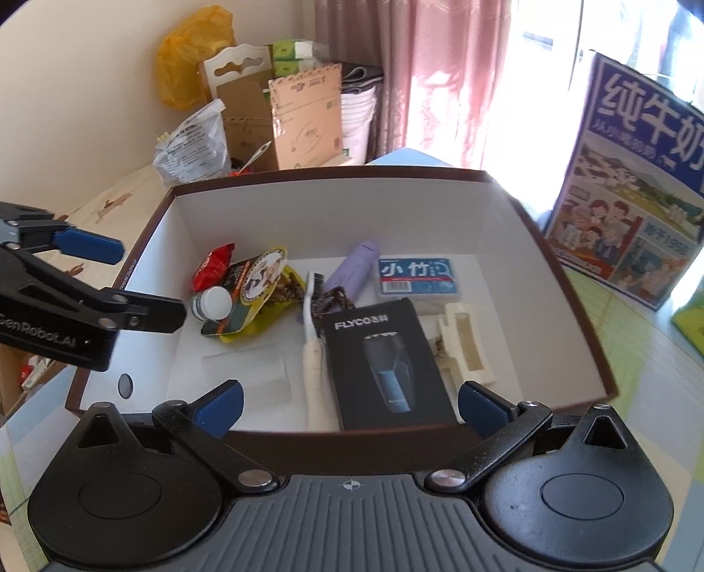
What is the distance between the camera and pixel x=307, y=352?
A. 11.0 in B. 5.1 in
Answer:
A. 11.0 in
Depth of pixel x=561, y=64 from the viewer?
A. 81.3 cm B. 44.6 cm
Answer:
A. 81.3 cm
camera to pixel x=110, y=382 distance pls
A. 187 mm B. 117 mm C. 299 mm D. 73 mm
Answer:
A. 187 mm
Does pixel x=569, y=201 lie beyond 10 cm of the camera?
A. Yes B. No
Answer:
A. Yes
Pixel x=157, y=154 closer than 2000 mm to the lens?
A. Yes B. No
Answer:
A. Yes
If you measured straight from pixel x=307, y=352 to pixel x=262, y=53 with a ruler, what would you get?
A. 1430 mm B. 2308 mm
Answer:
A. 1430 mm
